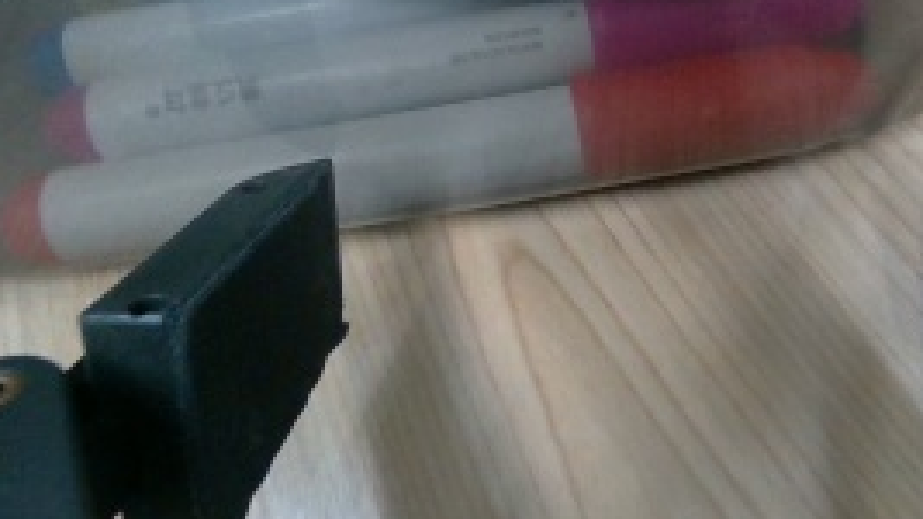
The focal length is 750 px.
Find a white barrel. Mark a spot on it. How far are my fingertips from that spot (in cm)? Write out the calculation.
Where the fingertips would meet: pixel (618, 212), depth ≈ 11.2 cm
White barrel: pixel (513, 50), depth ≈ 11.4 cm
Forward = object depth − fingertip depth = 11.4 − 11.2 = 0.2 cm
Right of the fingertips ≈ -1.6 cm
Down from the fingertips ≈ -2.4 cm
Distance = √(forward² + right² + down²) = √(0.2² + (-1.6)² + (-2.4)²) = 2.9 cm
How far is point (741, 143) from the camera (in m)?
0.12
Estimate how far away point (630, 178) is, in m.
0.12
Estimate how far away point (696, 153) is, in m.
0.12
